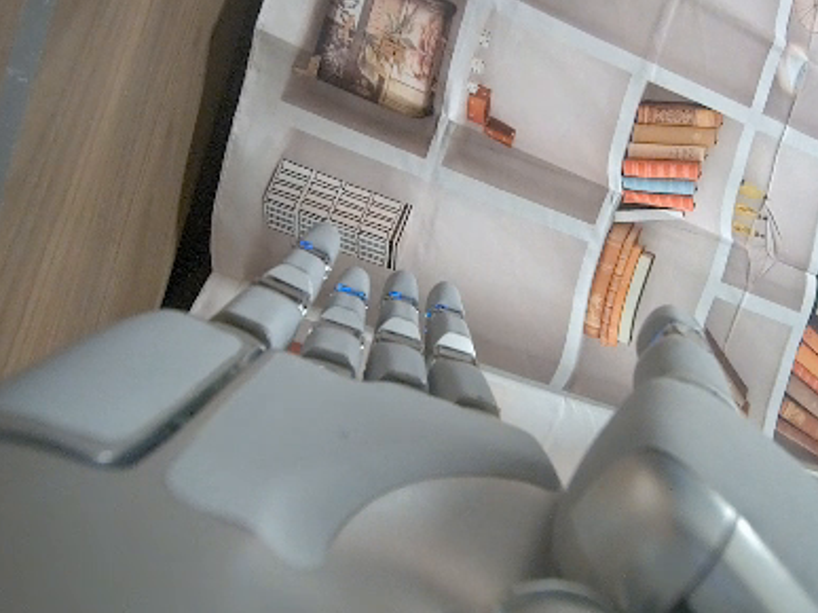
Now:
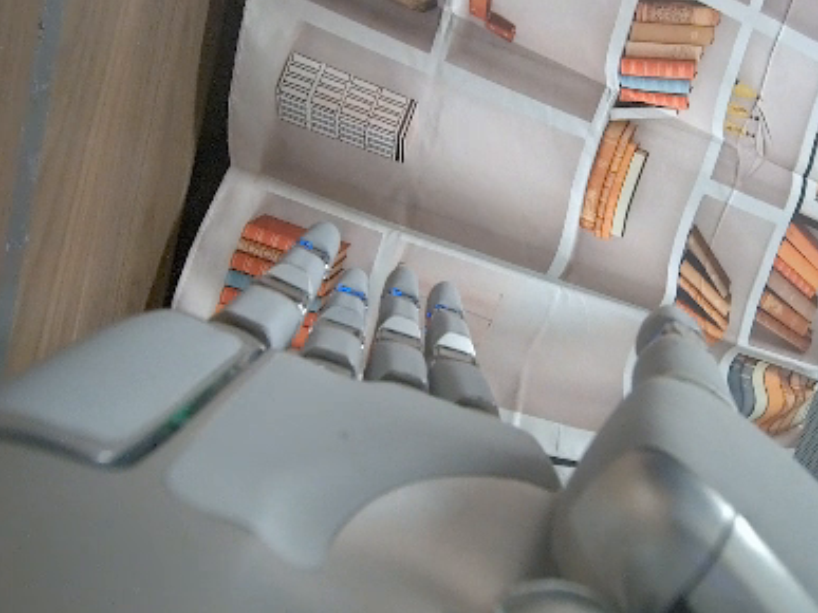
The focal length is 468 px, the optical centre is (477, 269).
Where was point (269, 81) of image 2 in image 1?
[256, 189]
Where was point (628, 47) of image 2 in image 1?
[631, 149]
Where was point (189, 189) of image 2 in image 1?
[164, 298]
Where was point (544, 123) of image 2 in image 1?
[545, 226]
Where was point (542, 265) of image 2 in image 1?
[544, 374]
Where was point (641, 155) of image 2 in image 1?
[647, 258]
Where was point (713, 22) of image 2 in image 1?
[715, 123]
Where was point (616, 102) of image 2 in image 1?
[619, 204]
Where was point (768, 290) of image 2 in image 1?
[788, 397]
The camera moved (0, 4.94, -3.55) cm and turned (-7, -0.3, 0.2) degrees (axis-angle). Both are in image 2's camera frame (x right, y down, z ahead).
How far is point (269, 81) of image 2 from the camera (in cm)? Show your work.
In image 1: (256, 189)
Lens distortion: small, but non-square pixels can throw off triangulation
Depth by eye ≈ 46.9 cm
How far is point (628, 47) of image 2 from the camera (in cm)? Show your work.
In image 1: (631, 149)
Lens distortion: small, but non-square pixels can throw off triangulation
Depth by eye ≈ 55.8 cm
